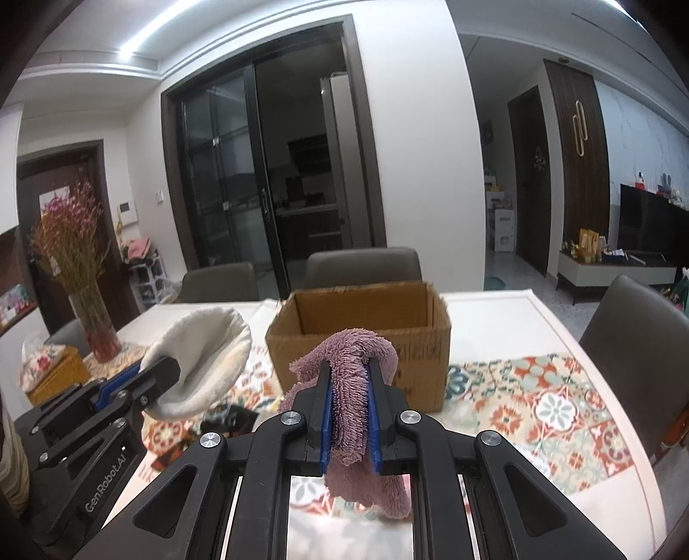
The spot at pixel (196, 200) sits 1.7 m from the camera.
The spot at pixel (467, 132) sits 1.1 m from the camera.
The spot at pixel (461, 256) sits 1.5 m from the camera.
The spot at pixel (556, 325) sits 0.5 m from the camera.
The spot at pixel (329, 101) sits 1.4 m from the camera.
The spot at pixel (554, 263) sits 2.1 m from the camera.
Measured from the camera, the spot at pixel (235, 340) is 0.2 m away.
The spot at pixel (329, 101) and the spot at pixel (554, 263) are 2.5 m apart.
